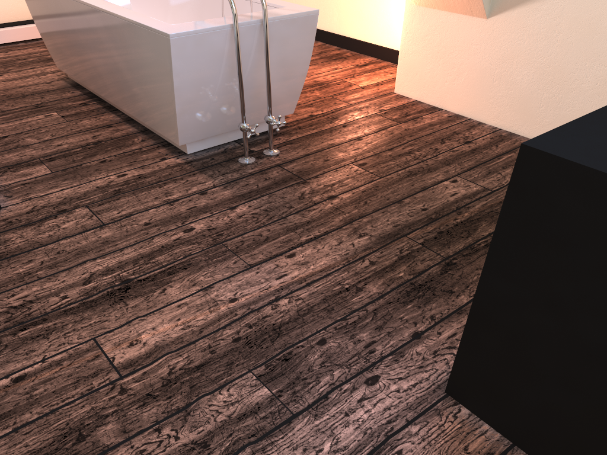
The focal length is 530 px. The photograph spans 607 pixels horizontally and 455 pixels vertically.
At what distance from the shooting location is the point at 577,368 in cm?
109

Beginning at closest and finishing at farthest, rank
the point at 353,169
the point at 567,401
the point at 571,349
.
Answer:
the point at 571,349 → the point at 567,401 → the point at 353,169

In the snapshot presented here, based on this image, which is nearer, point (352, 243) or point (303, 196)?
point (352, 243)

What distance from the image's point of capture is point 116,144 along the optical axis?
2866mm

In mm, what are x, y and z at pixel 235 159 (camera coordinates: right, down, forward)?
(-350, -459, 2712)

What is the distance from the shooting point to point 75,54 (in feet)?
10.5

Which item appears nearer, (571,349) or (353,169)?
(571,349)

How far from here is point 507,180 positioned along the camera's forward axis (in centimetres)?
252

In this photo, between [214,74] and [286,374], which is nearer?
[286,374]

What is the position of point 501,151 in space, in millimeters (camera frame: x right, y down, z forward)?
(1051, -513, 2792)

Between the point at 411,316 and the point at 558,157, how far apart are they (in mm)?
916

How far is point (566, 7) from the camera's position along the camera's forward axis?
2.53 m

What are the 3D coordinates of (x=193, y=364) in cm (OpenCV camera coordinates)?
(-33, 35, 158)

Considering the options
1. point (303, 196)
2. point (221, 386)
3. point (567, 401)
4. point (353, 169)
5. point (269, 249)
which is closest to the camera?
point (567, 401)

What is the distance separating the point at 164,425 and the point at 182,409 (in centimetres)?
6

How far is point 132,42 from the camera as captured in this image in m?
2.47

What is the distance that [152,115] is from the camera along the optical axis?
2.71 metres

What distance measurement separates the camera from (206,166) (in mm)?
2645

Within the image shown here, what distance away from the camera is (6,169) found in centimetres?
262

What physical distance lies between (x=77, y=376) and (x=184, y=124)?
4.56 ft

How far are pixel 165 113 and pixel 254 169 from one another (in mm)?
504

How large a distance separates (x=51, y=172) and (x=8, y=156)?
349mm

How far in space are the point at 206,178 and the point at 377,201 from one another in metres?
0.83
